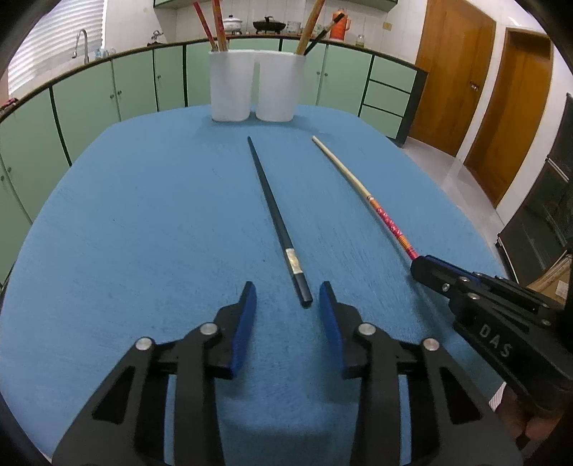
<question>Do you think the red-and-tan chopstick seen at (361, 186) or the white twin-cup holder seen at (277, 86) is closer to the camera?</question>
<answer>The red-and-tan chopstick is closer.</answer>
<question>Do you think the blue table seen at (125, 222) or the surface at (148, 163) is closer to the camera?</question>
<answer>The blue table seen at (125, 222) is closer.</answer>
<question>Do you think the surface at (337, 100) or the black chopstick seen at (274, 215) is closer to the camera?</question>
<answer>The black chopstick seen at (274, 215) is closer.</answer>
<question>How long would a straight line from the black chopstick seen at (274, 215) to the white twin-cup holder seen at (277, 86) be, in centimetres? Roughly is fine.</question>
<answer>Close to 24 centimetres.</answer>
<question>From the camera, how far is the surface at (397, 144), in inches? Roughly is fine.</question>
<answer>Estimated at 65 inches.</answer>
